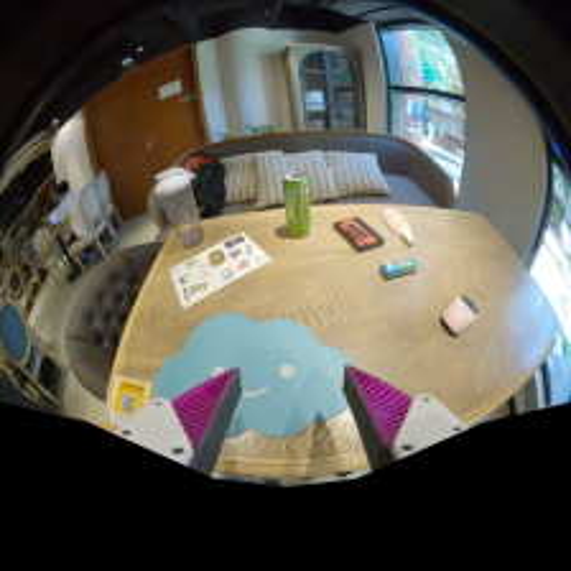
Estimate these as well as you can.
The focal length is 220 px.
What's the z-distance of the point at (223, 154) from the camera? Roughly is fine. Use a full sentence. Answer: The point at (223, 154) lies at roughly 136 centimeters from the camera.
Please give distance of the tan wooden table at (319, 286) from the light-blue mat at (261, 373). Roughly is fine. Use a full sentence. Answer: The actual distance between the tan wooden table at (319, 286) and the light-blue mat at (261, 373) is close to 20 centimeters.
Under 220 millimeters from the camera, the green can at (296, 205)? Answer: No
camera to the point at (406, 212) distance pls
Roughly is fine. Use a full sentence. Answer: The distance from the camera to the point at (406, 212) is 60 centimeters.
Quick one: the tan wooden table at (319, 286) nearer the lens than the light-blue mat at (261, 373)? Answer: No
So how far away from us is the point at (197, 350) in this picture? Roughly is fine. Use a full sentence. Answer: Along the camera's viewing axis, the point at (197, 350) is 35 centimeters out.
